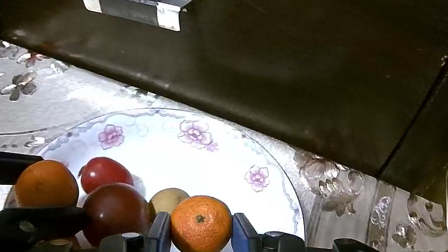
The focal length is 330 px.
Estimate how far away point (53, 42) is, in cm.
30.9
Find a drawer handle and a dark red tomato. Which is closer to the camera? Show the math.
Drawer handle: at (152, 7), depth ≈ 21.5 cm
Dark red tomato: at (115, 209), depth ≈ 15.8 cm
Compare the depths: 15.8 < 21.5
Closer to the camera: dark red tomato
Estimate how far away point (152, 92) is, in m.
0.298
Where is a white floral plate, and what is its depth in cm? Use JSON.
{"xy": [196, 154], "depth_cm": 23.4}
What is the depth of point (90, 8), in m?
0.238
